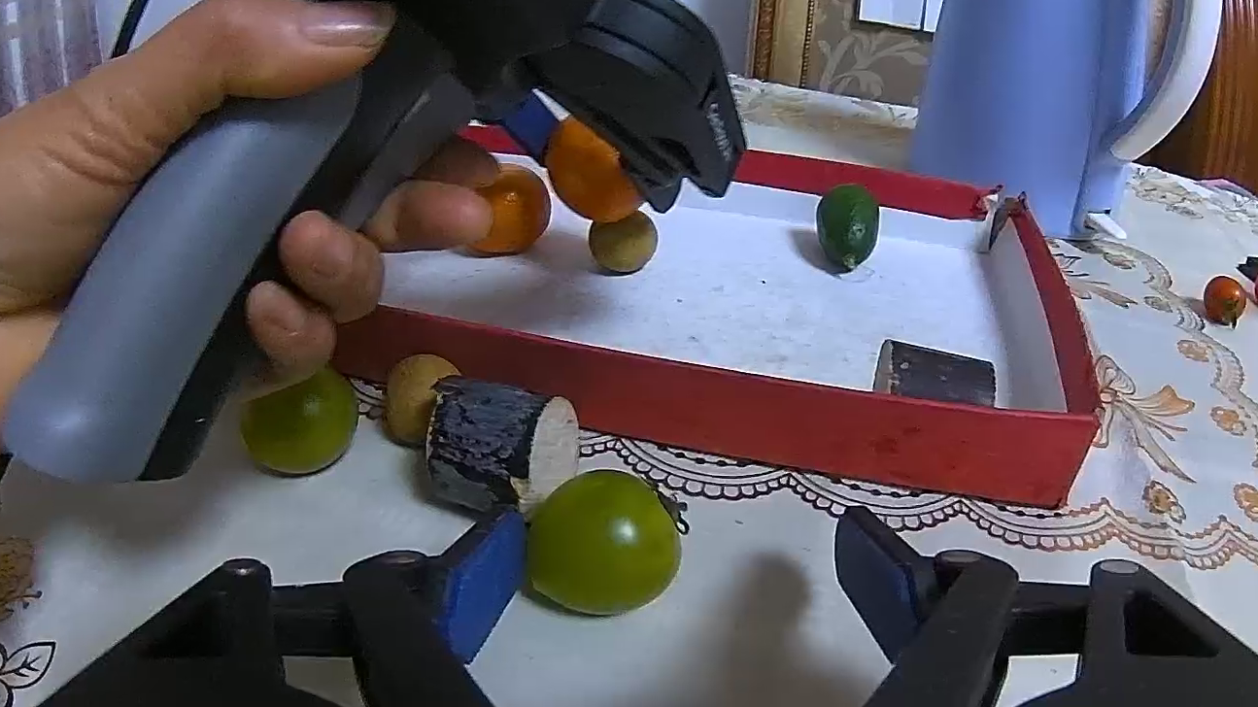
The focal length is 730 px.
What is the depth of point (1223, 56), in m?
0.76
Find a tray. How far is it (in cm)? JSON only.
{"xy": [777, 345], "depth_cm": 27.1}
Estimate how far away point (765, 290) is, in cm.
30.6
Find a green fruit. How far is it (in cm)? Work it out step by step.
Pixel: (604, 551)
Opposite edges: (603, 470), (603, 615)
Span in pixels = 615 − 470 = 145 px
True span ≈ 3.3 cm
Distance = focal length × true span ÷ span in pixels = 730 × 3.3 ÷ 145 = 16.6 cm
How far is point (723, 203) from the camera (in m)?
0.37
